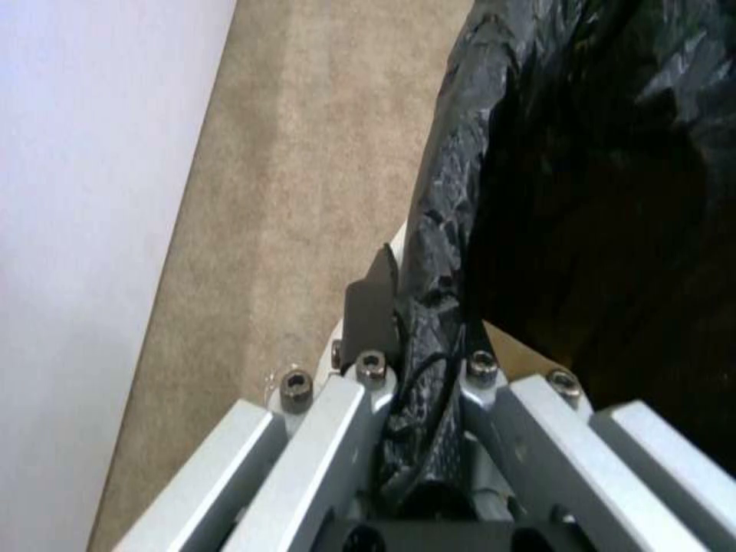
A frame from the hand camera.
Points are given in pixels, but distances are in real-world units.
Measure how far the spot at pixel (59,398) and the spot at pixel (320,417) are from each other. 39.6 cm
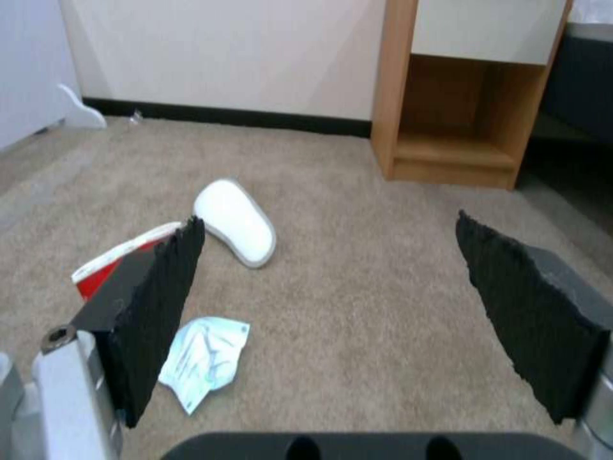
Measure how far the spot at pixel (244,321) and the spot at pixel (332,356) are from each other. 15.3 cm
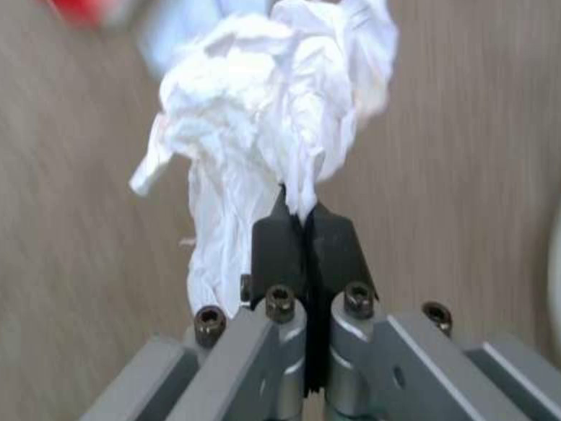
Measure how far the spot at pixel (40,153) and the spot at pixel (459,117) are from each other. 40.6 cm
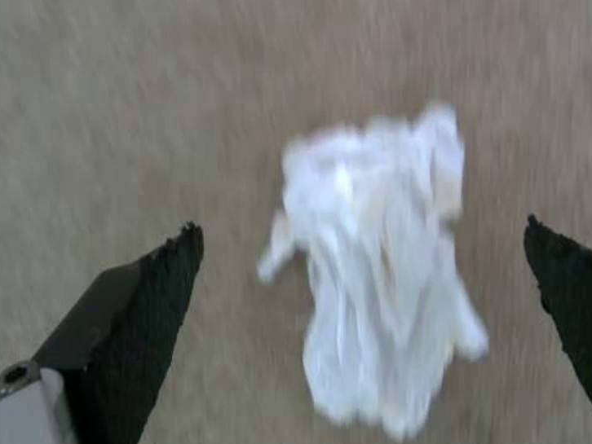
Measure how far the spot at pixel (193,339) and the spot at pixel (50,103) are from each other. 16.1 cm
